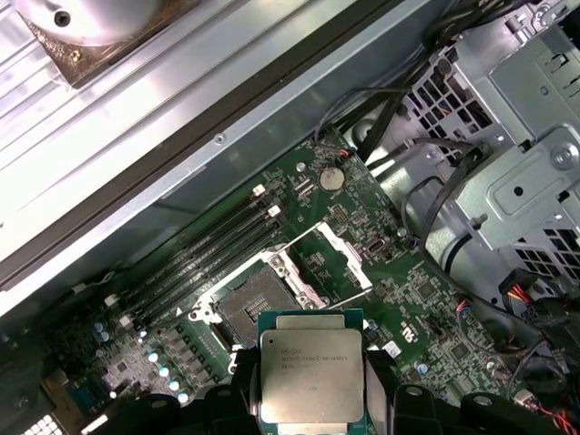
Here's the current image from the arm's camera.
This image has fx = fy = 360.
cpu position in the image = (310, 376)
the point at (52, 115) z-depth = 322 mm
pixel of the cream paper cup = not in view
